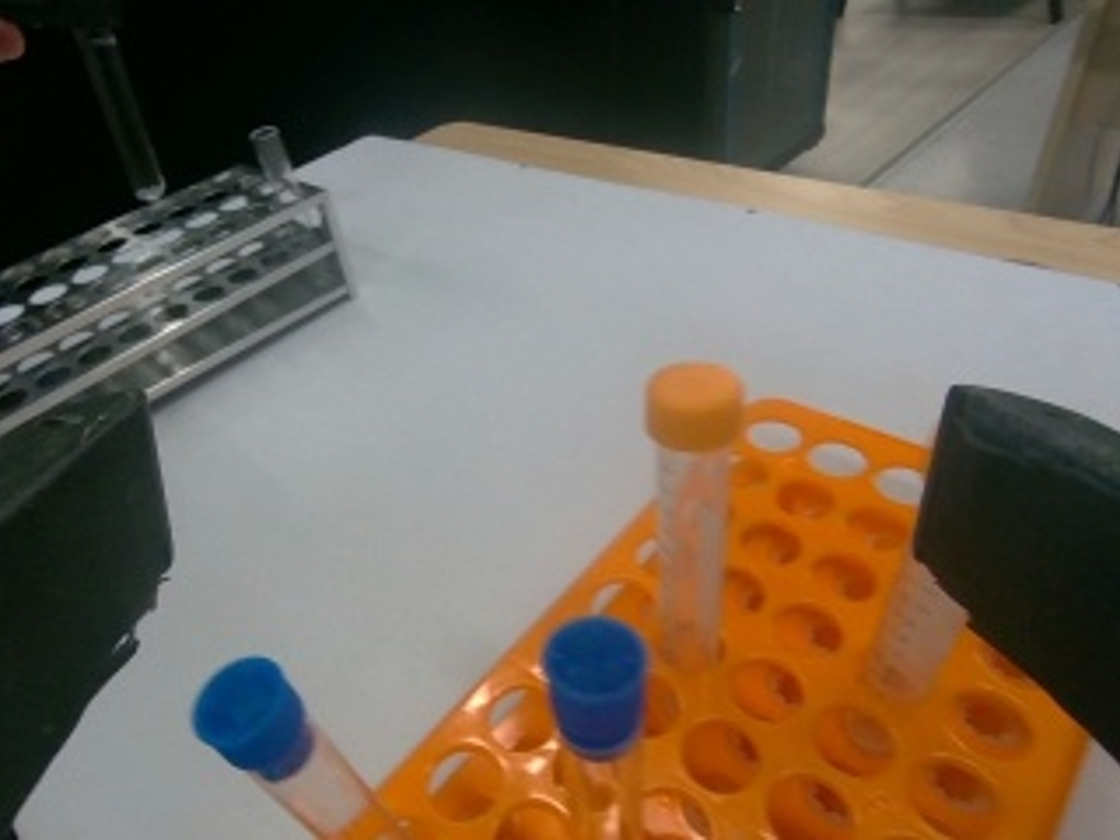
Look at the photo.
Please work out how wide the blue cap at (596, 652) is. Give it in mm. It measures about 13 millimetres.
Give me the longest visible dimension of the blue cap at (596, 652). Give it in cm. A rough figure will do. About 2 centimetres.
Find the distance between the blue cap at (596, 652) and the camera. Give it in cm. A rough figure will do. Roughly 12 centimetres from the viewpoint.
